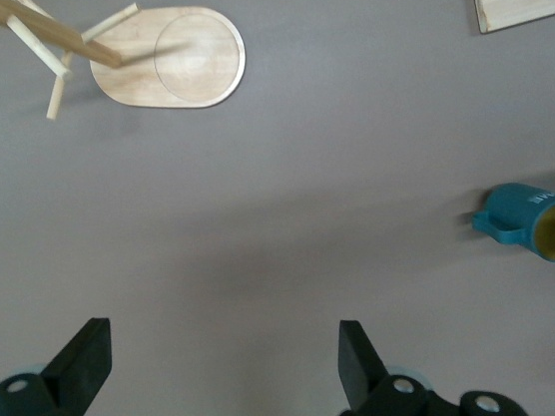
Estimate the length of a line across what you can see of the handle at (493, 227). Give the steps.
Real span ≈ 6.9 cm
Opposite edges: (473, 218), (523, 241)
Span in pixels = sqrt((523 - 473)^2 + (241 - 218)^2) = 55 px
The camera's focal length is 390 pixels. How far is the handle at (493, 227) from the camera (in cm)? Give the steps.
Distance = focal length * real span / span in pixels = 390 * 6.9 / 55 = 48.9 cm
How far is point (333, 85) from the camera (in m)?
0.543
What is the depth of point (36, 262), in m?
0.596
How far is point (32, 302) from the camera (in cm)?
60.7
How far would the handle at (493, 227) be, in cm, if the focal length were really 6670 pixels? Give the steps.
Distance = focal length * real span / span in pixels = 6670 * 6.9 / 55 = 836.8 cm
